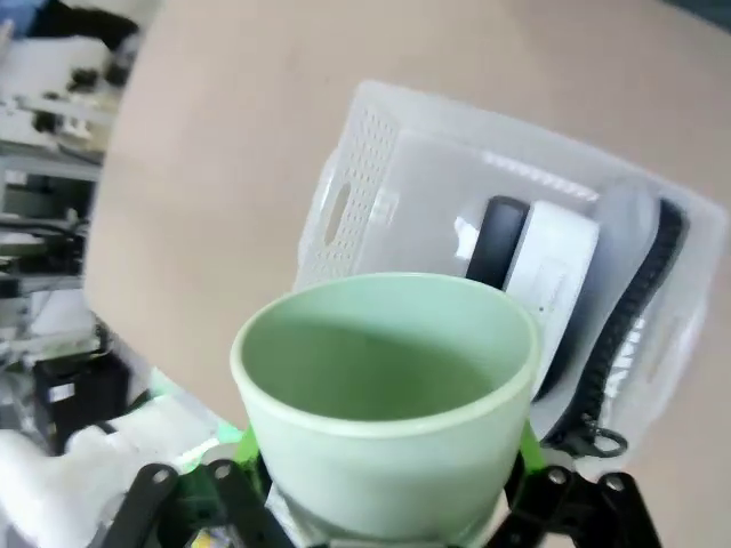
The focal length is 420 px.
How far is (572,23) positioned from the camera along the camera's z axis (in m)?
0.27

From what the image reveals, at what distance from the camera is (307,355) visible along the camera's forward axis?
0.13 m

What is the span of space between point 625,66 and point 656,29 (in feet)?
0.18

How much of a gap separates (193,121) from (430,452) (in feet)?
1.82

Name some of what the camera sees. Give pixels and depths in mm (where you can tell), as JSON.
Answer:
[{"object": "cup", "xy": [388, 389], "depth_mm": 139}, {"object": "basket", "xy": [360, 171]}]

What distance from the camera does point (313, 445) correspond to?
0.245 ft

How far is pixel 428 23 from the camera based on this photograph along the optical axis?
0.34 meters

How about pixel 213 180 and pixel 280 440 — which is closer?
pixel 280 440

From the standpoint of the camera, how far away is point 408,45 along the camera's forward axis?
34.9cm

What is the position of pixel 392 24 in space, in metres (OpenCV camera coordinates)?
(0.034, -0.260, 0.355)

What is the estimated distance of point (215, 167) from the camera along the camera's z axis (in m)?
0.49

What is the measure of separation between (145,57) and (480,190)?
611mm

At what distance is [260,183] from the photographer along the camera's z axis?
0.45 meters

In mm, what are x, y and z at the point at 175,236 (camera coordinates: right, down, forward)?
(-252, -70, 534)

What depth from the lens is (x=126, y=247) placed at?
1.998 feet

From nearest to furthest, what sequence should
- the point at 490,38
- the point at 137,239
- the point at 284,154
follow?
the point at 490,38
the point at 284,154
the point at 137,239

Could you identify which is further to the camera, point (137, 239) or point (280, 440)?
point (137, 239)

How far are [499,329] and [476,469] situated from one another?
0.137 feet
